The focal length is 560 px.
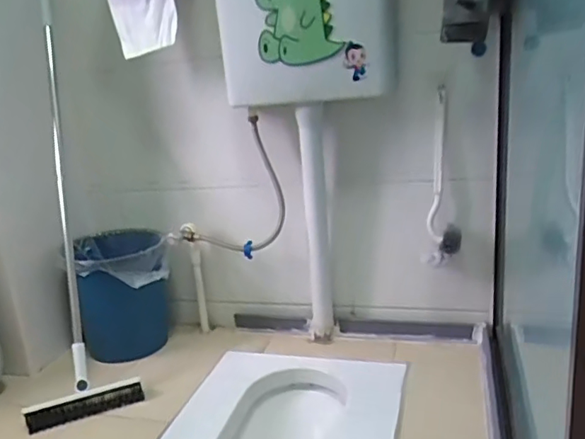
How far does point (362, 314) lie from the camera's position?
1.36m

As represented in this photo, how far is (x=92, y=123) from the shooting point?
137.8 centimetres

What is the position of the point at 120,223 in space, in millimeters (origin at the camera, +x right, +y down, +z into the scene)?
(-449, 10, 1448)

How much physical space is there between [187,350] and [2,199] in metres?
0.55

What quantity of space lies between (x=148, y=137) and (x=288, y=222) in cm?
41.5

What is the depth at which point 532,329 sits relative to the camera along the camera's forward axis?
1.28m

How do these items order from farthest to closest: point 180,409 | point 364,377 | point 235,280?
point 235,280 > point 364,377 > point 180,409

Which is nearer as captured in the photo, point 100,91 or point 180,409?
point 180,409

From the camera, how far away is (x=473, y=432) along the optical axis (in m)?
0.96

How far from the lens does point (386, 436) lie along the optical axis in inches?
41.69

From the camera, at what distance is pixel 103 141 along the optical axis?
140.6 cm

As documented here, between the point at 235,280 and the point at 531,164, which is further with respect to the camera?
the point at 235,280

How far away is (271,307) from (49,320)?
53.2cm

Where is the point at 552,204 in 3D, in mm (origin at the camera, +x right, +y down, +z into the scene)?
(554, -31, 1221)

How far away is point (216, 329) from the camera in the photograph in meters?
1.44

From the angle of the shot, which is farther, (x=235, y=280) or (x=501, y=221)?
(x=235, y=280)

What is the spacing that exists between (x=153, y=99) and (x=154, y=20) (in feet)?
0.67

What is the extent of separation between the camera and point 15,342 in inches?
50.58

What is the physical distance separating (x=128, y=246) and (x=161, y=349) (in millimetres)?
280

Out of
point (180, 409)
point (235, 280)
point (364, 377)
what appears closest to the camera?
point (180, 409)

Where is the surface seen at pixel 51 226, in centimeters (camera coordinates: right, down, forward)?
(-52.8, 1.5, 120.7)

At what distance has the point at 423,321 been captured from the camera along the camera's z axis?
4.363ft

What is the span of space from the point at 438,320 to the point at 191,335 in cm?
62.4
